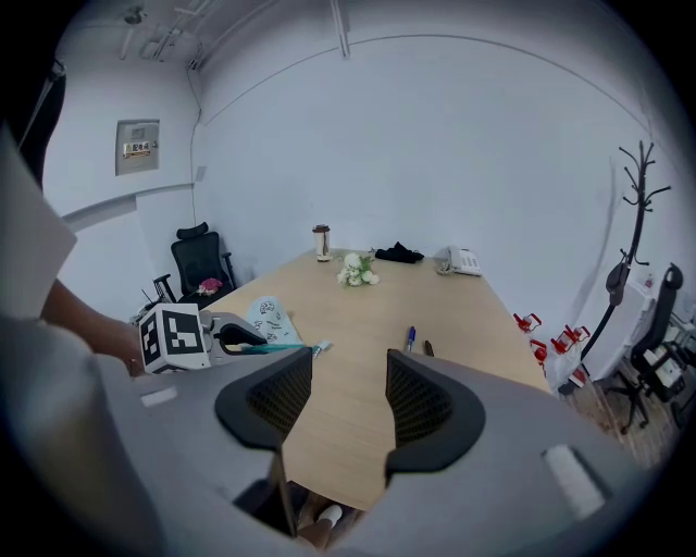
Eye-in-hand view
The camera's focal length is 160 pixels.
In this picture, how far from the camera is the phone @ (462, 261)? About 70.3cm from the camera.
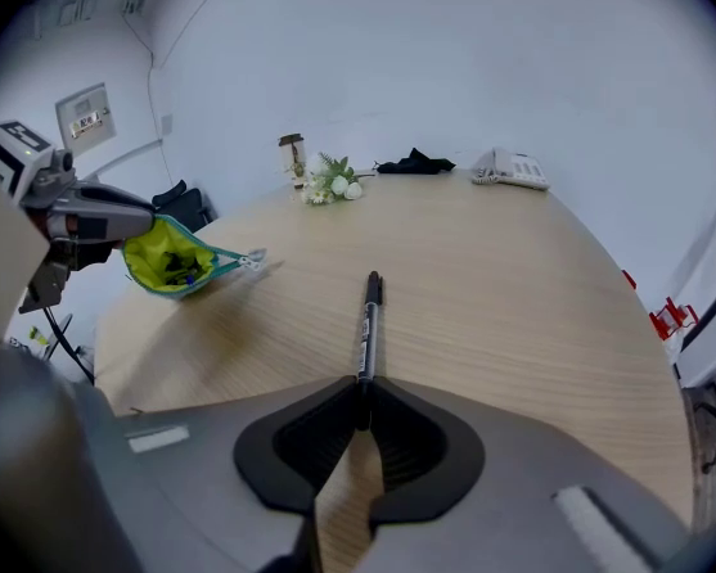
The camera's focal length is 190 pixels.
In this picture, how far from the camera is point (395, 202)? About 38.1cm from the camera.
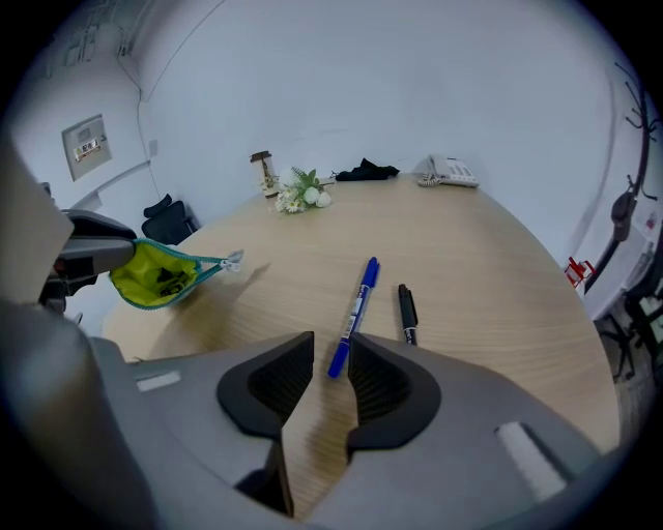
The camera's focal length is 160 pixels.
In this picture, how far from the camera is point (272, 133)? About 65.3cm from the camera.
